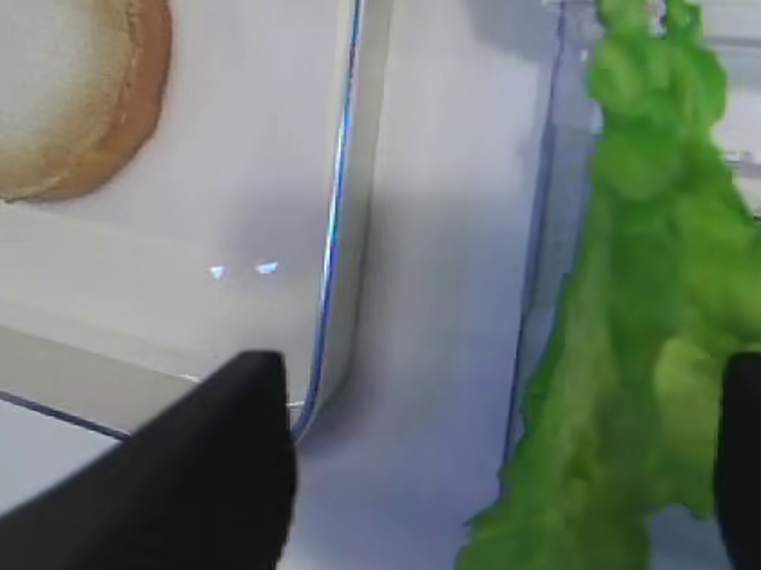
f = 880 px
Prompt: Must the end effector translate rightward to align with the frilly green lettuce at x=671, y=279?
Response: Yes

